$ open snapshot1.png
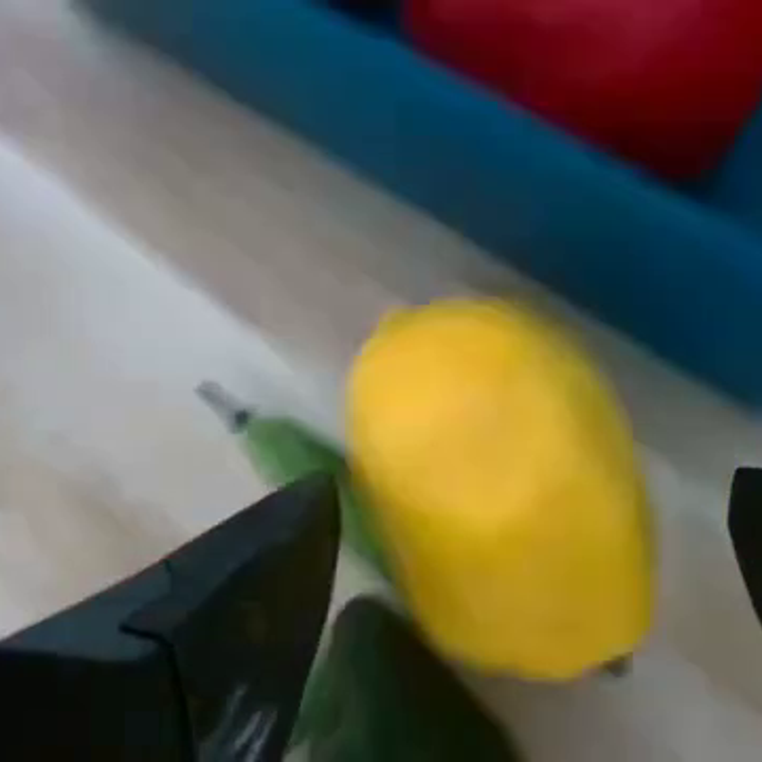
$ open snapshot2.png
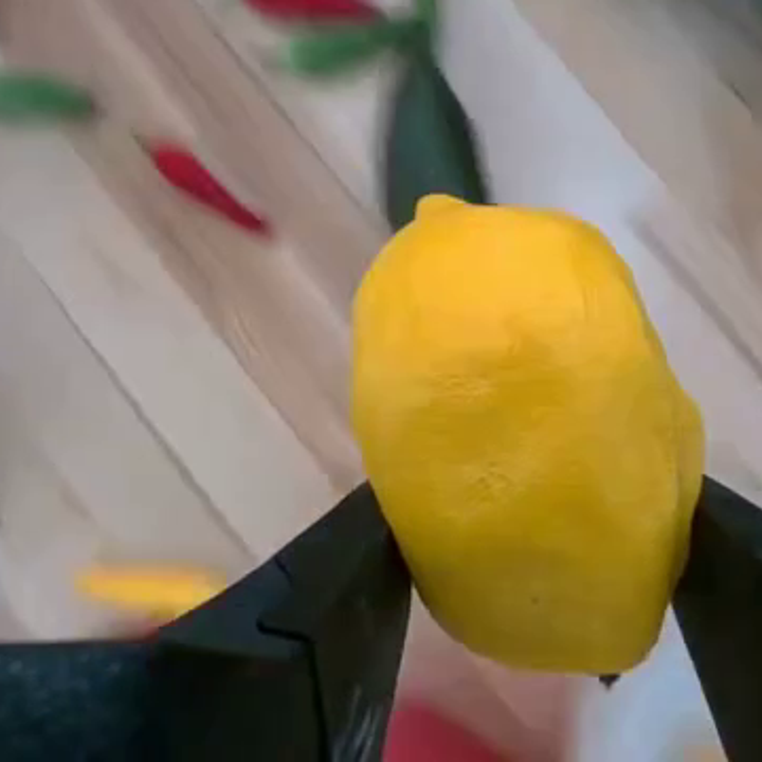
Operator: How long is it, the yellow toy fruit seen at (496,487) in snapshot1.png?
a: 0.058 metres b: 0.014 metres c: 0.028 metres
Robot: a: 0.058 metres
